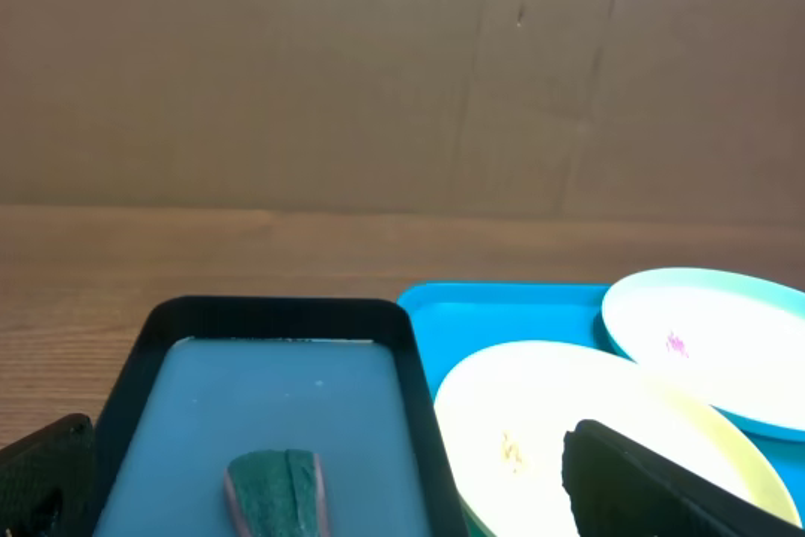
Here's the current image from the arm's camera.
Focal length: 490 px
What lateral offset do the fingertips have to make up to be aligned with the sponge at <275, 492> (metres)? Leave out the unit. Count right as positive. -0.028
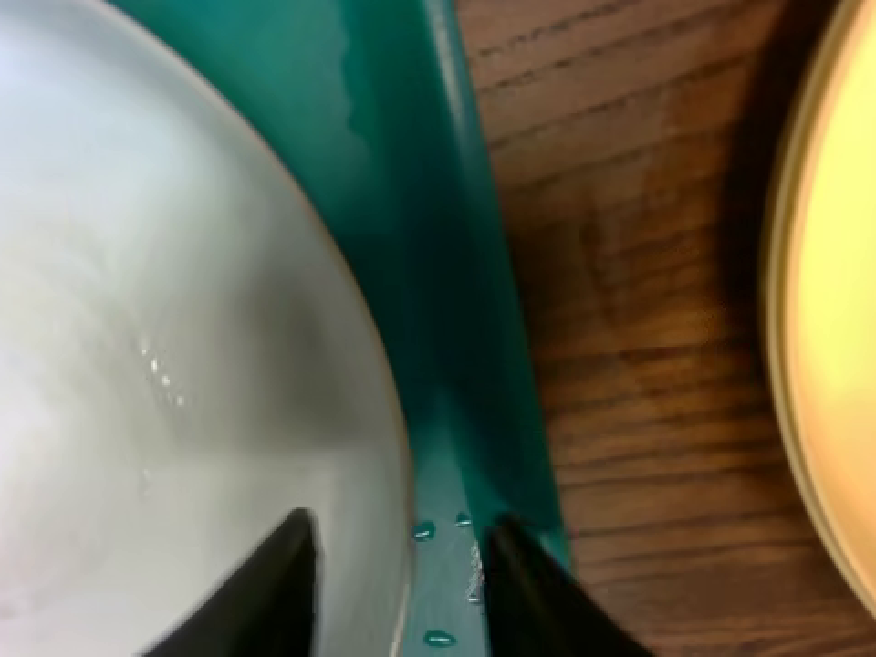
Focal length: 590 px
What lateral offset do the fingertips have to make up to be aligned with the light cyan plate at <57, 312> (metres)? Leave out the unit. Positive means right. -0.063
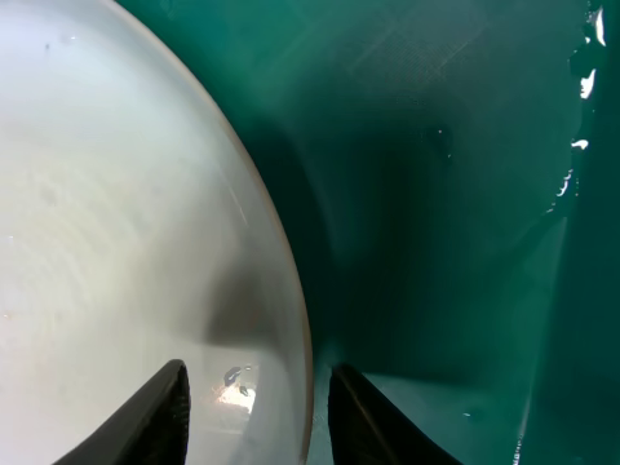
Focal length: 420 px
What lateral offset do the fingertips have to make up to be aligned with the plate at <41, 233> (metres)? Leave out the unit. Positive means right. -0.057
